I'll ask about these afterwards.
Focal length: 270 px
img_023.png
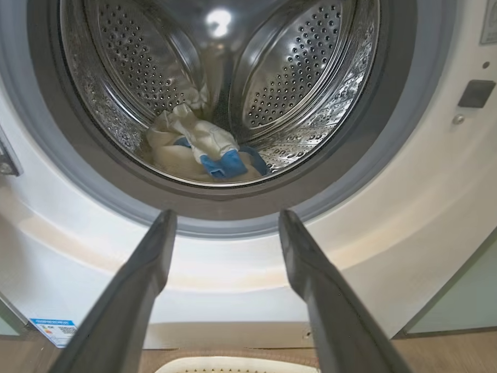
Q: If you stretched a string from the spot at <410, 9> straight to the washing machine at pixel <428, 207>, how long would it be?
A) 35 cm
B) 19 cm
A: B)
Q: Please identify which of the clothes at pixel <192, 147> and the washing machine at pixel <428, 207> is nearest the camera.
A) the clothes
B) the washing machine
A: B)
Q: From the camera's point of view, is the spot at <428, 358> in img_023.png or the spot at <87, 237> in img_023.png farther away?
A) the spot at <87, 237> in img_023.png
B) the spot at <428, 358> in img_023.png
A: B)
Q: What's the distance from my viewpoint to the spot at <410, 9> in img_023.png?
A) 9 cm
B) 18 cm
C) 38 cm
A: B)
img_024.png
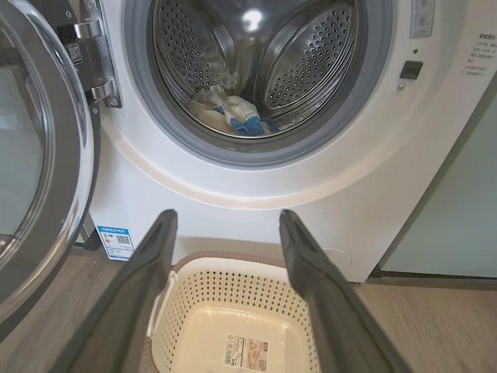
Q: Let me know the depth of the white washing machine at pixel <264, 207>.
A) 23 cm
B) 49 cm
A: B)
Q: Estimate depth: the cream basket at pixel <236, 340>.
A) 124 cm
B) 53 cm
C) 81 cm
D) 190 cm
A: B)
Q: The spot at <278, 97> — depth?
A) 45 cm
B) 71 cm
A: B)
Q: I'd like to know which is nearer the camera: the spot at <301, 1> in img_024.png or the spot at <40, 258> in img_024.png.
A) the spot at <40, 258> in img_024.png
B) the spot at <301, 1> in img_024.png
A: A)
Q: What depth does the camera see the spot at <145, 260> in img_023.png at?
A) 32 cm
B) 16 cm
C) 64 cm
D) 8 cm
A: D)
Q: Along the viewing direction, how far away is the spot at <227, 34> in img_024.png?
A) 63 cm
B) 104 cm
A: A)
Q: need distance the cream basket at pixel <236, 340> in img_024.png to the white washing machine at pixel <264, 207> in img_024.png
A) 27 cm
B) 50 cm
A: A)
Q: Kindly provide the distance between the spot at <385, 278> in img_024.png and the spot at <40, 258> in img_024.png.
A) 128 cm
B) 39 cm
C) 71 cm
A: C)
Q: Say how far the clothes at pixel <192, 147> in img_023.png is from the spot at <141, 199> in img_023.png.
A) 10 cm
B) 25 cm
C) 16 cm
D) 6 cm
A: C)
